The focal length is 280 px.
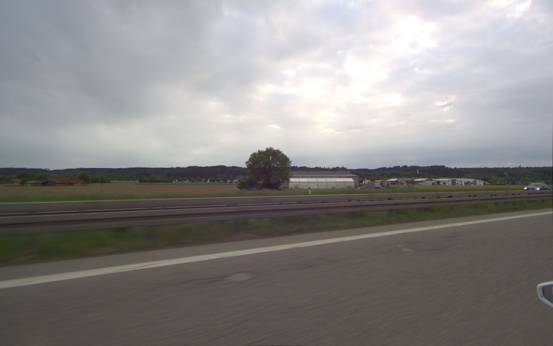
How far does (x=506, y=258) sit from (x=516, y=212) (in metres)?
9.95

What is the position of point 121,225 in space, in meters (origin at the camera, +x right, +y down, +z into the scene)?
(-3.12, 0.97, 5.65)

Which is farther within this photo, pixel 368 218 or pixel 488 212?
pixel 488 212

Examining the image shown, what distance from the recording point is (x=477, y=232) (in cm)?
794

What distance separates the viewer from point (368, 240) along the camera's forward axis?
6.76 m

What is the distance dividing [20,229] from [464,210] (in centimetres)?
1433

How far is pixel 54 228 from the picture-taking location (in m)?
5.07

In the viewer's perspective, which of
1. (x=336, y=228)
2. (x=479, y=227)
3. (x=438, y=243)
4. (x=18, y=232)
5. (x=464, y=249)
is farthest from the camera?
(x=479, y=227)

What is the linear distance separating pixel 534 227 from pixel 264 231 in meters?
8.63

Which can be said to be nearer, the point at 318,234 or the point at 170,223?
the point at 170,223

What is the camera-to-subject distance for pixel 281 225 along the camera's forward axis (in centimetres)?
796

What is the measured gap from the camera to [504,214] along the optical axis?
1187 cm

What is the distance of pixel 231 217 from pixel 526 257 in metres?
6.07

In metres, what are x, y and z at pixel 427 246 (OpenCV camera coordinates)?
(3.25, 1.51, 6.19)

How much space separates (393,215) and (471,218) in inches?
137

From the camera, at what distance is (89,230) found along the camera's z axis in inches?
211

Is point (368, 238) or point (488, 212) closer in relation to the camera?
point (368, 238)

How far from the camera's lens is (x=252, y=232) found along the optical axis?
698cm

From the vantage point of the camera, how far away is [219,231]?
22.0 ft

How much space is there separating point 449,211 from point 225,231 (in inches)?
381

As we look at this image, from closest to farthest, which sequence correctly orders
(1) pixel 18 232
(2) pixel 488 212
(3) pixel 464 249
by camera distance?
(1) pixel 18 232 < (3) pixel 464 249 < (2) pixel 488 212

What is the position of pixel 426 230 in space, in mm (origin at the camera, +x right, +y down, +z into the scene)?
(4204, 1510, 8040)

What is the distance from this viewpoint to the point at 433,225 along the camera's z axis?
29.6ft
